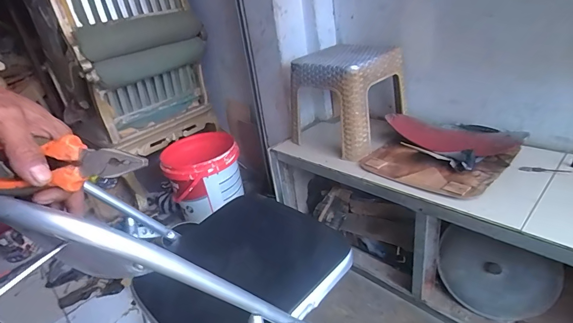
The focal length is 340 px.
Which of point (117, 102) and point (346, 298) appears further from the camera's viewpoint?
point (117, 102)

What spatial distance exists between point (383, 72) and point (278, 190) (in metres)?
0.58

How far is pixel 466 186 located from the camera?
2.830 ft

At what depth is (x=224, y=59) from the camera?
157.5 cm

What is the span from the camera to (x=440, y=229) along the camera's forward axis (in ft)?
3.18

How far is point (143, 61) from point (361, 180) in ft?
3.50

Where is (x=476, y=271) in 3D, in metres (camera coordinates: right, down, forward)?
(0.524, 0.304, 0.941)

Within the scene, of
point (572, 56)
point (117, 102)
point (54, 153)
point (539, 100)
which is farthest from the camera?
point (117, 102)

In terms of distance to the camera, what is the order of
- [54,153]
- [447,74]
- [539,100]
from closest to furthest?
[54,153] → [539,100] → [447,74]

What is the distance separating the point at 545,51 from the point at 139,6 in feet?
4.76

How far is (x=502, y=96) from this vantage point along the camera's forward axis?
107.4 centimetres

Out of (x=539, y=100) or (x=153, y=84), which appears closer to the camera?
(x=539, y=100)

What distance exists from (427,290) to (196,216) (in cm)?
88.0

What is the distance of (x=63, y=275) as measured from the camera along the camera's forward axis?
51.16 inches

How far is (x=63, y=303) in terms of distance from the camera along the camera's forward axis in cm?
122.0

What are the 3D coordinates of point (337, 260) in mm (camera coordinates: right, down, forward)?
(100, 194, 669)

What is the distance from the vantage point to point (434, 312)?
996mm

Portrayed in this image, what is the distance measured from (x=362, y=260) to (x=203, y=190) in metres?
0.65

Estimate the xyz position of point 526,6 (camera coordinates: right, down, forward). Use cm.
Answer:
(63.7, -41.2, 90.8)

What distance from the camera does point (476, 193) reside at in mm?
839

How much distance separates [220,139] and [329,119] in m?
0.47

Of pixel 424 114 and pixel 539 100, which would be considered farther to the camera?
pixel 424 114

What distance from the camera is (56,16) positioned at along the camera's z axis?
1249 mm
